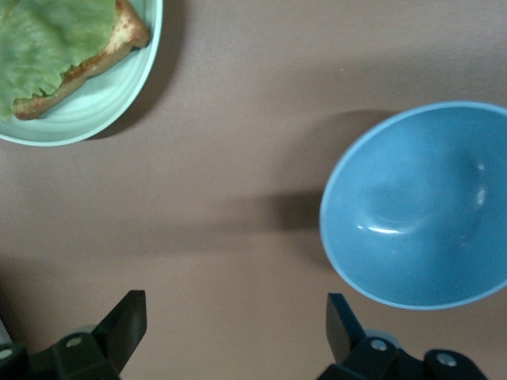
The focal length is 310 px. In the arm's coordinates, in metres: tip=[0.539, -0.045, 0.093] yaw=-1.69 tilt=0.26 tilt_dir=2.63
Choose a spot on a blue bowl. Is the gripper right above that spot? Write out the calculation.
Blue bowl: pixel (414, 205)
Going straight down, the gripper lands at: (255, 229)
Offset right in the picture ≈ 0.124 m
Offset up in the picture ≈ 0.026 m
Picture right, in the arm's axes = (cos(yaw), sin(yaw)) = (cos(-1.69), sin(-1.69)) = (-0.119, -0.993)
Picture up, in the arm's axes = (-sin(yaw), cos(yaw)) = (0.993, -0.119)
Move = offset right × picture right + offset up × picture up = 0.124 × (-0.119, -0.993) + 0.026 × (0.993, -0.119) = (0.011, -0.126) m
New position = tip + move = (0.539, -0.045) + (0.011, -0.126) = (0.550, -0.171) m
Length of the move = √(0.011² + (-0.126)²) = 0.126 m
Lined up (within 0.02 m)? 0.126 ≥ 0.02, so no
